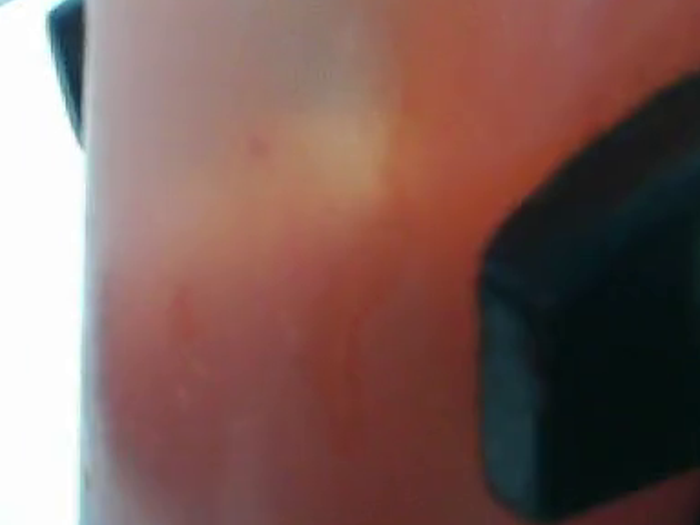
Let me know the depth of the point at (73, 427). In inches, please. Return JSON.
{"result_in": 11.3}

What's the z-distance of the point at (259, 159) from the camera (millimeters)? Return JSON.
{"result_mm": 63}

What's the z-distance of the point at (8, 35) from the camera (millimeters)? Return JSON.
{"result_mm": 551}

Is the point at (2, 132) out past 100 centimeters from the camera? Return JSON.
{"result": false}

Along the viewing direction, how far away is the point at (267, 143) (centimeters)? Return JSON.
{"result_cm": 6.2}

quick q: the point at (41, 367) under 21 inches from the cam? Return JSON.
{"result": true}

